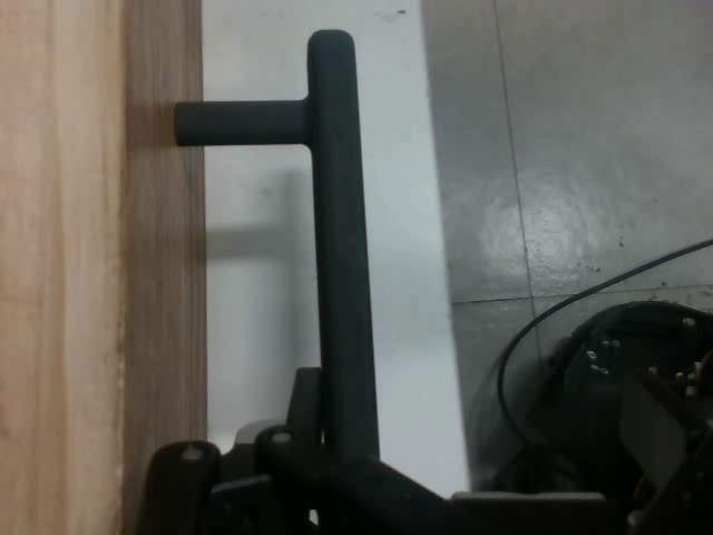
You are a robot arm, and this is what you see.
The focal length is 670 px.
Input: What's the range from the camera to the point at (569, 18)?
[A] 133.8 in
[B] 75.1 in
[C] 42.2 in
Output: C
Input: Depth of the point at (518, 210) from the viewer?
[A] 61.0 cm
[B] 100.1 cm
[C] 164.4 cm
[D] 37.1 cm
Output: B
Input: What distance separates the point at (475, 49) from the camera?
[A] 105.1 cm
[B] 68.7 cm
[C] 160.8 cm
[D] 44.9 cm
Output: A
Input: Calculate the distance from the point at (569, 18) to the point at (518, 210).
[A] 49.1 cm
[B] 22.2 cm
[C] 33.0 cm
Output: C
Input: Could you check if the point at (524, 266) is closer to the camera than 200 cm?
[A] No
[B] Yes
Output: B
